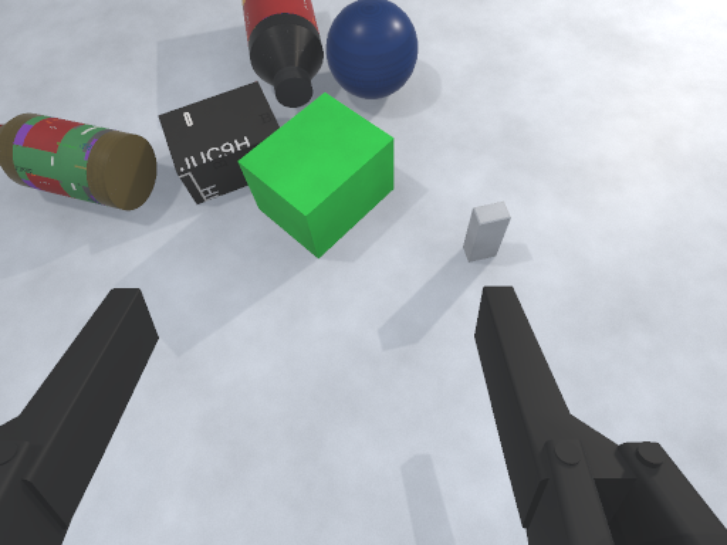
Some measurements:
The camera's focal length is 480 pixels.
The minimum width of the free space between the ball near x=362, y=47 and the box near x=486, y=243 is 14 cm.
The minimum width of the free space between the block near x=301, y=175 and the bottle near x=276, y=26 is 3 cm.
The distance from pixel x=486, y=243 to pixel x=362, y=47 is 17 cm.
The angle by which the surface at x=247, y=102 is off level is 0°.
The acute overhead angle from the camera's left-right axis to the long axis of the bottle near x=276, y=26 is 78°.
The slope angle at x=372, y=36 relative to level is 36°.
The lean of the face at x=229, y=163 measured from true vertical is 0°.
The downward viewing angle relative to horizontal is 63°.
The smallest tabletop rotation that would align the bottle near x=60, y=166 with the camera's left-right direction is 17°.
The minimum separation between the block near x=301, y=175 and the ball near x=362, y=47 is 4 cm.
